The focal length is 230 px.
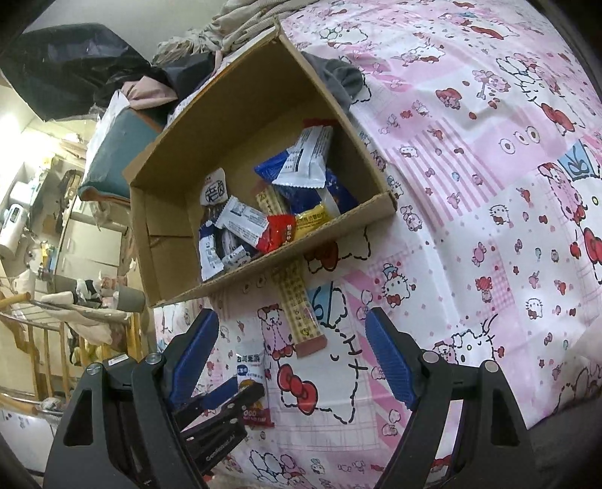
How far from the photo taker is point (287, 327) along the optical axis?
0.24 metres

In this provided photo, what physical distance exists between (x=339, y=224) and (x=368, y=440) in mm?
187

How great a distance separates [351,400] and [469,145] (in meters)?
0.26

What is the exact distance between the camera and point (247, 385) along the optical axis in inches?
8.61

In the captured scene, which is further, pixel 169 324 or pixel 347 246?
pixel 169 324

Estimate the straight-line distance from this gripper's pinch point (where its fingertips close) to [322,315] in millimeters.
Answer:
96

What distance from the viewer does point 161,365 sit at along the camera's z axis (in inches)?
2.67

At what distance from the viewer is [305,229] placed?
212 mm

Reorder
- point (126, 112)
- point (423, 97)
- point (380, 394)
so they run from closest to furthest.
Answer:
1. point (380, 394)
2. point (423, 97)
3. point (126, 112)

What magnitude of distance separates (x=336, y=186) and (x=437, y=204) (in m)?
0.09

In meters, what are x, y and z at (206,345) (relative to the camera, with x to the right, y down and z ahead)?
(-0.038, 0.043, 0.093)

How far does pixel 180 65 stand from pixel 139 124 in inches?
11.71

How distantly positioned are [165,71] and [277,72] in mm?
820

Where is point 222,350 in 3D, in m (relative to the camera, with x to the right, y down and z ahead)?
(-0.091, 0.132, 0.278)

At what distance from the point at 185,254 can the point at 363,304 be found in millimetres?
258

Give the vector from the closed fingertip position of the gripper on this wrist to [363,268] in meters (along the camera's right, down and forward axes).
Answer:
(0.065, -0.020, 0.076)

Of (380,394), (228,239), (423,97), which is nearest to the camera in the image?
(380,394)

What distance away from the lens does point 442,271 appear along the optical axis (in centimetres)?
15.9

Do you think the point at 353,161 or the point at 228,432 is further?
the point at 353,161

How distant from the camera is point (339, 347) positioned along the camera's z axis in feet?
0.64

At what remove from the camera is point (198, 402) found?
19.5 cm

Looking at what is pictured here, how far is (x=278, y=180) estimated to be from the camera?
0.19 m

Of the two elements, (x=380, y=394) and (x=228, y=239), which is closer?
(x=380, y=394)

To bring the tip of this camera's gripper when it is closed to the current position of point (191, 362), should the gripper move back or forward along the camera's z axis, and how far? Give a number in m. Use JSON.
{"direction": "back", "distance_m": 0.051}

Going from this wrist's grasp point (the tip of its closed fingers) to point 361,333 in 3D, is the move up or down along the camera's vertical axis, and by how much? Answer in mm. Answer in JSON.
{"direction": "down", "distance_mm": 37}

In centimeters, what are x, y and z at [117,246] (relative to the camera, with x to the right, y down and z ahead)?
(-209.2, -4.5, 221.2)

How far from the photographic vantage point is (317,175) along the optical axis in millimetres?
185
